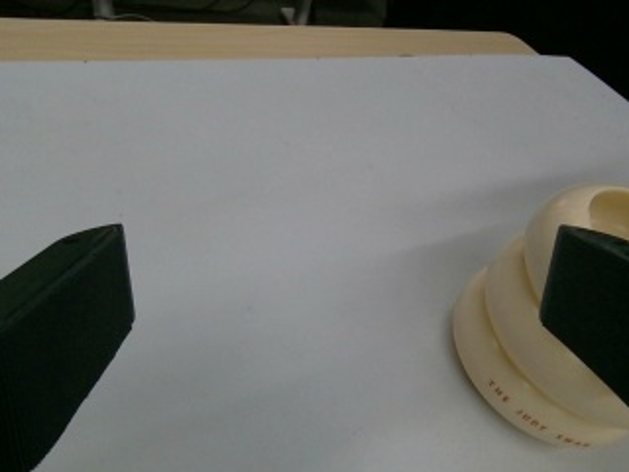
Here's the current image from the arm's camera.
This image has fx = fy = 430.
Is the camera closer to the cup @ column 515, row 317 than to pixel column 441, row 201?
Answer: Yes.
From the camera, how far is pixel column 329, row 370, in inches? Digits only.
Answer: 8.4
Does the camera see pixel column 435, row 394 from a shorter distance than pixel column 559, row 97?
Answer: Yes.
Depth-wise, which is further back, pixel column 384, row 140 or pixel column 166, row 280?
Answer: pixel column 384, row 140
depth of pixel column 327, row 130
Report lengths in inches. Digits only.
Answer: 13.2
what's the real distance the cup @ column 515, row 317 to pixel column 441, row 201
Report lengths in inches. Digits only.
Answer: 5.6
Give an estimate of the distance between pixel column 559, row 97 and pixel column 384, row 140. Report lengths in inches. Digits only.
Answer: 10.9
